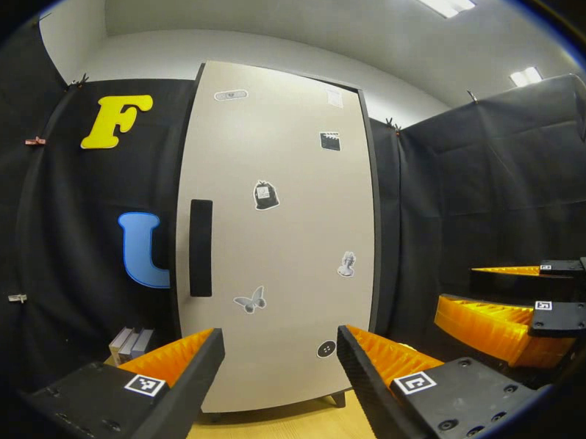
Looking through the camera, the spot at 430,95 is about 178.0 centimetres away.
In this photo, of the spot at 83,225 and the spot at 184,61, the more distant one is the spot at 184,61.
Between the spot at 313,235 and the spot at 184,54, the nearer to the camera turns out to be the spot at 313,235.
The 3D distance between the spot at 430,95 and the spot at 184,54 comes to 222.6 centimetres.
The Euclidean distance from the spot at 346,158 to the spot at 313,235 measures 19.2 centimetres.
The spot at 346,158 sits 46.1 centimetres from the camera.
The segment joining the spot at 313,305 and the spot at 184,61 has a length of 152.8 centimetres.
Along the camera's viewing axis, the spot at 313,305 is 41.2 centimetres out.
